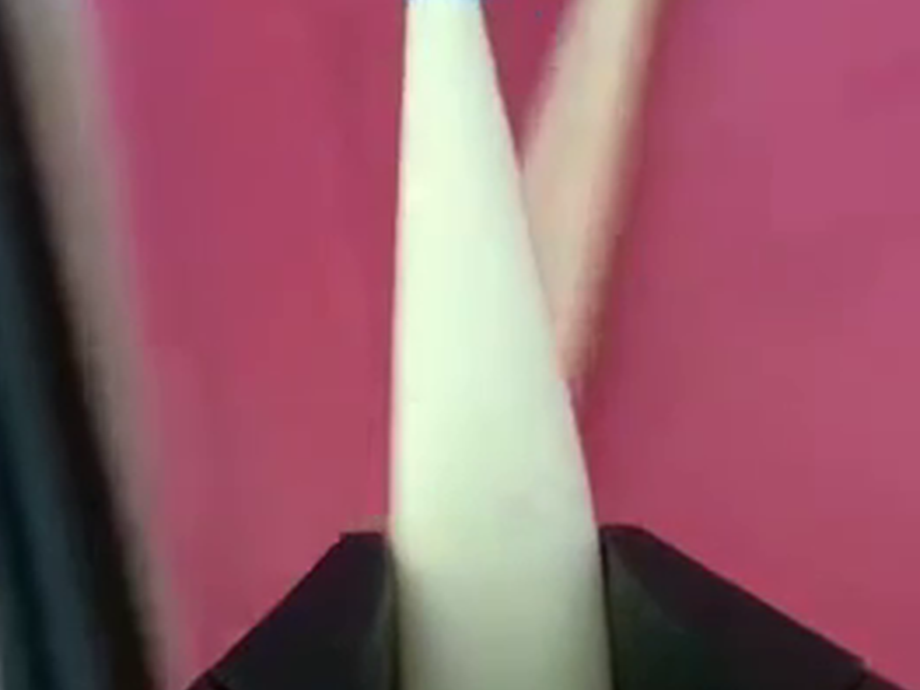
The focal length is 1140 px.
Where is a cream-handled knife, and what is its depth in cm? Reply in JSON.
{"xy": [480, 397], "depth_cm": 10.4}
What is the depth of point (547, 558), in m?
0.096
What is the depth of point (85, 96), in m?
0.235
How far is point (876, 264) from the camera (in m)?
0.169
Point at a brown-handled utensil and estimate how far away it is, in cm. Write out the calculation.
Location: (596, 64)
Edge pixels: (556, 41), (649, 59)
Apparent size = √((649 - 556)² + (59 - 41)²) = 95 px
Real size ≈ 1.6 cm
Distance = focal length × real size / apparent size = 1140 × 1.6 / 95 = 19.2 cm
